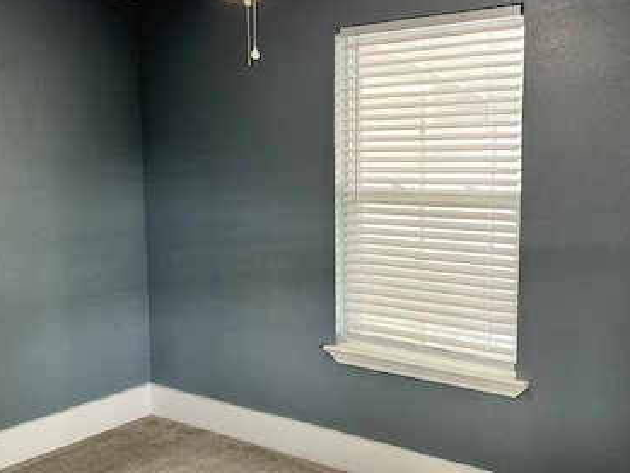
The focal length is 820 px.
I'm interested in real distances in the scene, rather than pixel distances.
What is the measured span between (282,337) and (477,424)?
1.02m

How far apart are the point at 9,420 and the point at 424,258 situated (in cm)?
209

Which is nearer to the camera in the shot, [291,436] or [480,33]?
[480,33]

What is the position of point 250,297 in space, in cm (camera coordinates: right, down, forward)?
(-32, 30, 398)

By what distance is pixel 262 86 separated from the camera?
12.5 feet

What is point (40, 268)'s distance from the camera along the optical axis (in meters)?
3.87

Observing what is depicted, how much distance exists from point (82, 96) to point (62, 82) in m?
0.13

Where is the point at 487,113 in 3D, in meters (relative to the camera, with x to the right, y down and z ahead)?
(0.65, -0.47, 3.15)

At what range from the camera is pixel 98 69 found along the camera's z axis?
4066 mm

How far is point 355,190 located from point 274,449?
1.34 metres

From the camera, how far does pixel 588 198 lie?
2.97 meters

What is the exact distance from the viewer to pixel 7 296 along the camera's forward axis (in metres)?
3.74

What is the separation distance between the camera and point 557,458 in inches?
123

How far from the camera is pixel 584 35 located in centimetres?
292

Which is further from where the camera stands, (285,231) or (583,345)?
(285,231)

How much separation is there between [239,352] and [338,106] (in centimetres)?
133

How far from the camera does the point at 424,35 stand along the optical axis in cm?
328

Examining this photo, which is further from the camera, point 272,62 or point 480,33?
point 272,62

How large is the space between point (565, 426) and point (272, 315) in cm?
143

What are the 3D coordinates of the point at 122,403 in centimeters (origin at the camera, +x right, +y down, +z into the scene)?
(-103, 89, 429)

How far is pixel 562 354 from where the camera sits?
308 cm
